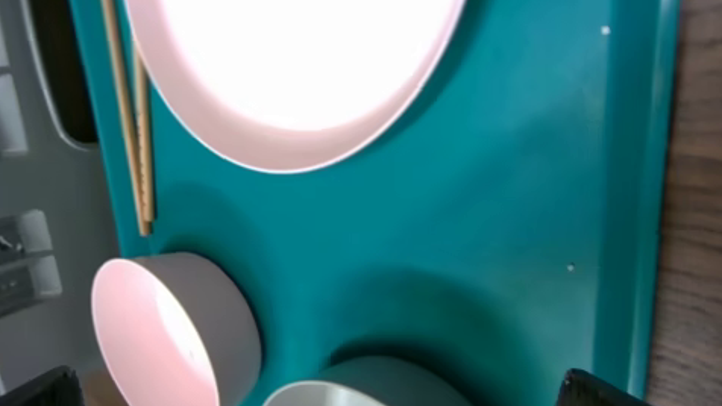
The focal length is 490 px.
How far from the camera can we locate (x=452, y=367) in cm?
21.9

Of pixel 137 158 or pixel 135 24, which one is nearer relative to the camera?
pixel 135 24

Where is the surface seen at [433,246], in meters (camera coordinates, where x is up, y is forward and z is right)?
(-0.018, 0.211, 0.030)

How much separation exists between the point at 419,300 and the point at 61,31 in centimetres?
27.1

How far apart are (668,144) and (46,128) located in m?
0.322

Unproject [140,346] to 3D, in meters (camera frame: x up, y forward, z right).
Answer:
(-0.096, 0.314, -0.147)

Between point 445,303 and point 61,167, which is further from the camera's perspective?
point 61,167

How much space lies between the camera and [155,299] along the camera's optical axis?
0.318 m

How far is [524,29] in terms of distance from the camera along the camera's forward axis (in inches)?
6.78

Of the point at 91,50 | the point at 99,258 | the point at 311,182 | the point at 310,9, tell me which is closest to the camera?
the point at 310,9

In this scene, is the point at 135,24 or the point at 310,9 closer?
the point at 310,9

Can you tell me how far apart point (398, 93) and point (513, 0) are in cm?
5.1

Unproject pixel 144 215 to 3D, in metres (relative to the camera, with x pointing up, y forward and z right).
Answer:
(-0.008, 0.310, -0.141)

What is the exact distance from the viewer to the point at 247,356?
0.267 metres

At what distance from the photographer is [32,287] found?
0.299 m

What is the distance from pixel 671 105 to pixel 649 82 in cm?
1.2

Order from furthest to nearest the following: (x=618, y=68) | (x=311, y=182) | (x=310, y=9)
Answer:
1. (x=311, y=182)
2. (x=310, y=9)
3. (x=618, y=68)

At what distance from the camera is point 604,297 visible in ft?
0.584

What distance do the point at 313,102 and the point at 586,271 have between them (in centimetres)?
13.0

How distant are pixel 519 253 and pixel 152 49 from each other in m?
0.202

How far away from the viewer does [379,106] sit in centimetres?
20.2

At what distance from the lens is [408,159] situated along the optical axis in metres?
0.207

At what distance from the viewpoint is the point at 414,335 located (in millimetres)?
226
